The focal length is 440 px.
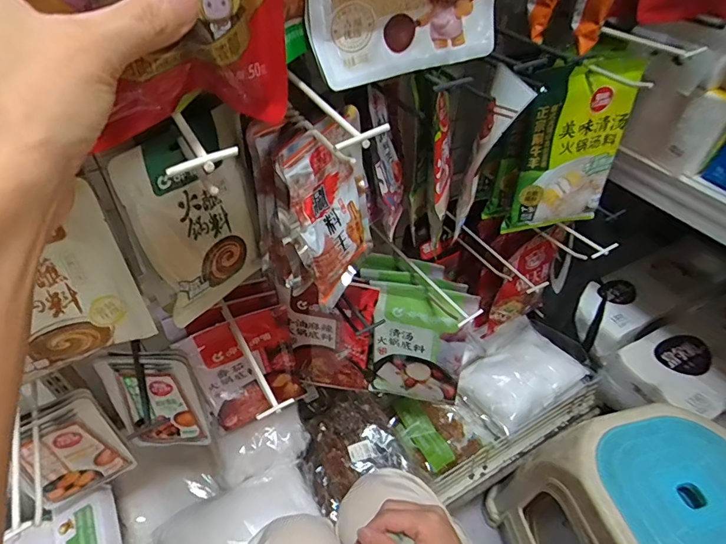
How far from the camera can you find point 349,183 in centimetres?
45.0

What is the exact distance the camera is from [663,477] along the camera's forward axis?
610 mm

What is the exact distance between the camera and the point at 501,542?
867 millimetres

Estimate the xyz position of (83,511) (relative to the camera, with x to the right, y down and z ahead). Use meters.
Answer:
(-0.380, 0.326, 0.594)

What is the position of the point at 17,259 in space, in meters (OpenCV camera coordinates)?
(-0.128, -0.004, 0.163)

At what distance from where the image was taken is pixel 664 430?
64.9 cm

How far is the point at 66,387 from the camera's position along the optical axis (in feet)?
2.298

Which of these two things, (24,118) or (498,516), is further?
(498,516)

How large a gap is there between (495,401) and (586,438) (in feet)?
0.643

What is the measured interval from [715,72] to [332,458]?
2.737ft

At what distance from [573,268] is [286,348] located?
553mm

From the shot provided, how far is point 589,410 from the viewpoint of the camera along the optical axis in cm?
88.3

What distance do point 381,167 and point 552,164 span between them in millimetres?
250

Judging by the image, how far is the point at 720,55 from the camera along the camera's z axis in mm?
588

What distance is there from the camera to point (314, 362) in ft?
2.442

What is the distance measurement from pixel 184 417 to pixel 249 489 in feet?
0.622

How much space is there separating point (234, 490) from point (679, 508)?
2.114ft

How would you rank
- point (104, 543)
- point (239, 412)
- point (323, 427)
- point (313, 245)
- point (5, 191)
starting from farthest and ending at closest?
point (323, 427) > point (239, 412) > point (104, 543) > point (313, 245) > point (5, 191)

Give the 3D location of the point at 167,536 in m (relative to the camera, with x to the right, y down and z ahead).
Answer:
(-0.289, 0.390, 0.645)

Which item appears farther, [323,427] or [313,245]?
[323,427]

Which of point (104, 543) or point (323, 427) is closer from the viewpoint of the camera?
point (104, 543)

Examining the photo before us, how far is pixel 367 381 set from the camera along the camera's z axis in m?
0.756

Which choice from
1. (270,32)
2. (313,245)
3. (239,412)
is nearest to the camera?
(270,32)
